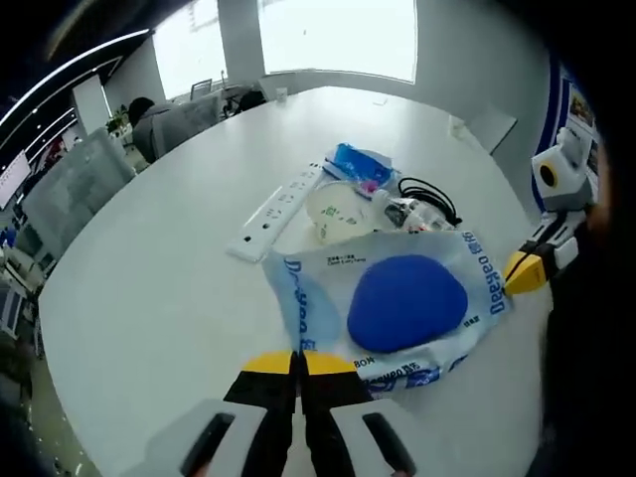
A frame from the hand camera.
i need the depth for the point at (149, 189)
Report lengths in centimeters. 45.0 cm.
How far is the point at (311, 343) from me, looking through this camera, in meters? Approximately 0.123 m.
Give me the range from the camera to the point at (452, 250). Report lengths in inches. 6.5 in from the camera.
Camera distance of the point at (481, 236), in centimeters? Close to 28.8 cm.
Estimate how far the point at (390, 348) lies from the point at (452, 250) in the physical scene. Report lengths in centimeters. roughly 11.4 cm
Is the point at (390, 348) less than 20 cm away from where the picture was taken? yes
